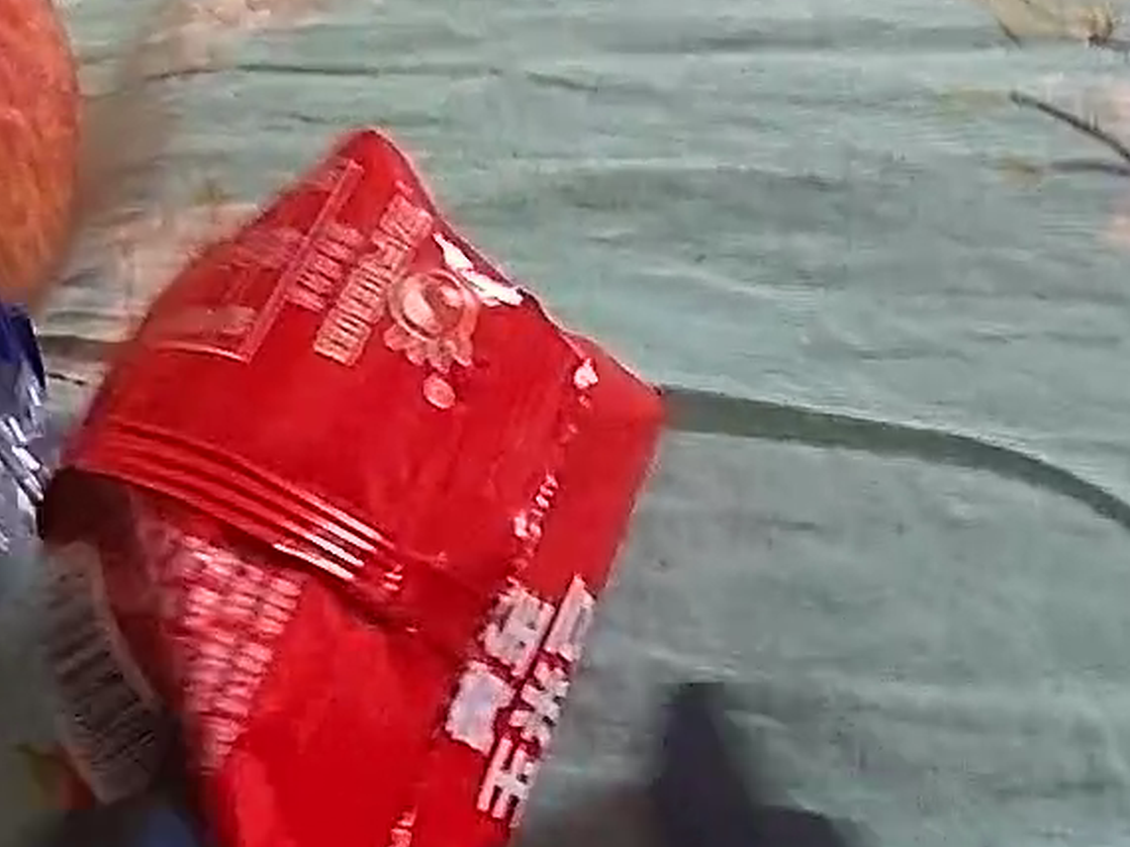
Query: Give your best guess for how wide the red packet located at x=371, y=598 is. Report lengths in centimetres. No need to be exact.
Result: 6 cm
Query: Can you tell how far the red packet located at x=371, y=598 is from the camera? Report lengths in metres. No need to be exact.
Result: 0.11 m
